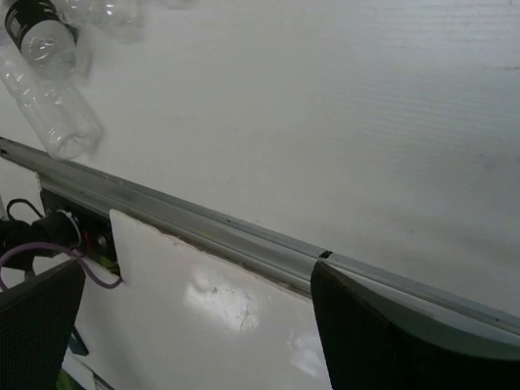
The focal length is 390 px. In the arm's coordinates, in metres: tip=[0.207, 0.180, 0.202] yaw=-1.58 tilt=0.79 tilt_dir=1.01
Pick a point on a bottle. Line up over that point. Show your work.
Bottle: at (59, 114)
Spot straight below the gripper: (375, 149)
Error right in the picture ≈ -0.370 m
Error up in the picture ≈ -0.026 m, ignoring height (the point only appears above the landing spot because of the viewpoint)
Picture right, in the arm's axes = (cos(yaw), sin(yaw)) = (cos(-1.58), sin(-1.58)) = (-0.009, -1.000)
Picture up, in the arm's axes = (-sin(yaw), cos(yaw)) = (1.000, -0.009)
Move = error right × picture right + error up × picture up = -0.370 × (-0.009, -1.000) + (-0.026) × (1.000, -0.009) = (-0.023, 0.370) m
Goal = tip + move = (0.207, 0.180) + (-0.023, 0.370) = (0.184, 0.550) m
Distance to move = √((-0.023)² + 0.370²) = 0.371 m
Lined up already (within 0.02 m)? 0.371 ≥ 0.02, so no
